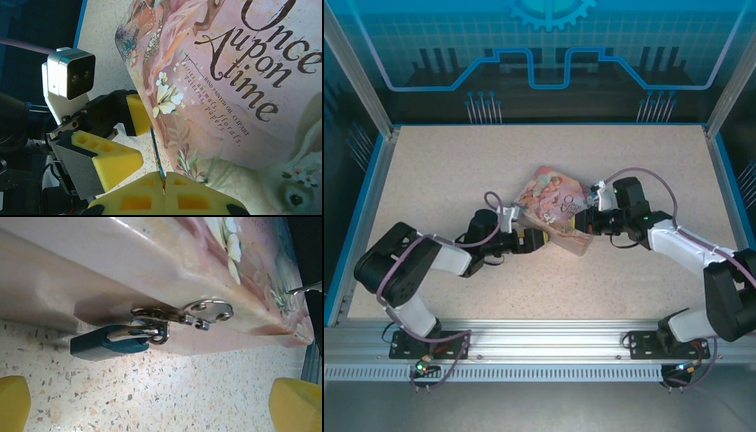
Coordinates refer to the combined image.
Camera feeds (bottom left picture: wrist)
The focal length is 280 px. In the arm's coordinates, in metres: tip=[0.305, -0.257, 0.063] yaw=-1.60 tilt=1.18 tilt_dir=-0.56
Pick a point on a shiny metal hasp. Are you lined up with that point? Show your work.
Shiny metal hasp: at (191, 313)
Where the gripper would land if lowered vertically: (57, 398)
Offset right in the picture ≈ -0.005 m, after correcting for the viewing angle (in raw pixels, the point is right of the landing spot)
Offset up in the picture ≈ 0.021 m
Picture right, in the arm's axes = (cos(yaw), sin(yaw)) = (cos(-1.60), sin(-1.60)) = (-0.029, -1.000)
Picture up, in the arm's axes = (-sin(yaw), cos(yaw)) = (1.000, -0.029)
Move = offset right × picture right + offset up × picture up = -0.005 × (-0.029, -1.000) + 0.021 × (1.000, -0.029) = (0.021, 0.004) m
Target = tip + move = (0.305, -0.257) + (0.021, 0.004) = (0.326, -0.253) m
Distance to move = √(0.021² + 0.004²) = 0.021 m
Lined up (within 0.02 m)? 0.021 ≥ 0.02, so no
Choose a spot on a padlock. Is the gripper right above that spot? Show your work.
Padlock: at (108, 342)
Where the gripper would land if lowered vertically: (57, 398)
Offset right in the picture ≈ -0.006 m, after correcting for the viewing angle (in raw pixels, the point is right of the landing spot)
Offset up in the picture ≈ 0.017 m
Picture right, in the arm's axes = (cos(yaw), sin(yaw)) = (cos(-1.60), sin(-1.60)) = (-0.029, -1.000)
Picture up, in the arm's axes = (-sin(yaw), cos(yaw)) = (1.000, -0.029)
Move = offset right × picture right + offset up × picture up = -0.006 × (-0.029, -1.000) + 0.017 × (1.000, -0.029) = (0.017, 0.006) m
Target = tip + move = (0.305, -0.257) + (0.017, 0.006) = (0.322, -0.251) m
Distance to move = √(0.017² + 0.006²) = 0.018 m
Lined up (within 0.02 m)? 0.018 < 0.02, so yes
